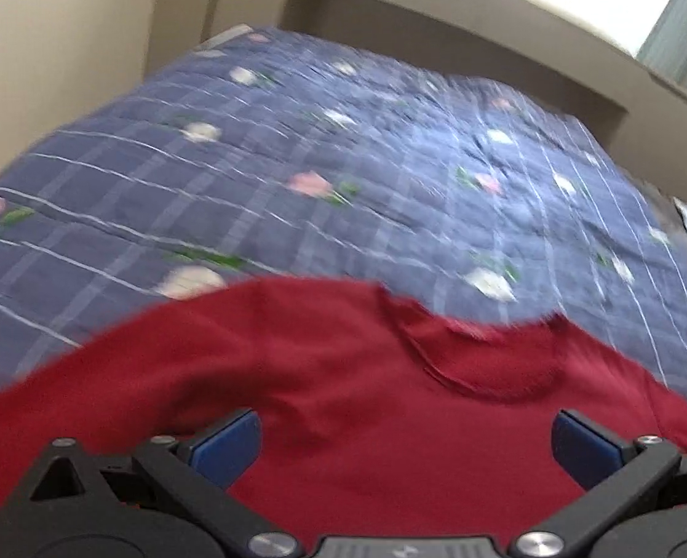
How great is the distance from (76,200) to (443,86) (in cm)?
91.9

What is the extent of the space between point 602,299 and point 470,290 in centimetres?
18.0

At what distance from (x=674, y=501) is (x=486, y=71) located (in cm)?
180.4

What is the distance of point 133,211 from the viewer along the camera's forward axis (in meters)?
0.38

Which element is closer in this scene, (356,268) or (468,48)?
(356,268)

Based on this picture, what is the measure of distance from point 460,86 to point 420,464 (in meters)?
1.03

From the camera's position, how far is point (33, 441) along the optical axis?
0.20 metres

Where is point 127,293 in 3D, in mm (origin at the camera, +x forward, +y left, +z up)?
(314, 162, -9)

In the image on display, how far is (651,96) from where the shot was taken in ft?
4.42

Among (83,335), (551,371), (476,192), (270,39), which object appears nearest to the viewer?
(83,335)

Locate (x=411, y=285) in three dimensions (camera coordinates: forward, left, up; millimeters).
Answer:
(413, -62, -6)

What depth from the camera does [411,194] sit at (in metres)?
0.55

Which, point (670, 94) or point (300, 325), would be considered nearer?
point (300, 325)

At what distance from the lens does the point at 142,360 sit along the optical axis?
259 mm

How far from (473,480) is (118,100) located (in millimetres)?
642

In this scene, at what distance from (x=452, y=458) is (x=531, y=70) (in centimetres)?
168.2

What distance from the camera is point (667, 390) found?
1.206ft

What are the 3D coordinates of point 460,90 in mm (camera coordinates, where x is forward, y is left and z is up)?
(1037, -277, 472)

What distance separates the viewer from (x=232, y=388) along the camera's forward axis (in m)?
0.26

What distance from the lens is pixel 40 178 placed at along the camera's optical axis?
38.0 centimetres

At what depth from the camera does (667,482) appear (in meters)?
0.07

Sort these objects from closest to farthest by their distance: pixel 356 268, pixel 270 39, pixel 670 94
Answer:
pixel 356 268 → pixel 270 39 → pixel 670 94

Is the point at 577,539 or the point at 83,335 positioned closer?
the point at 577,539
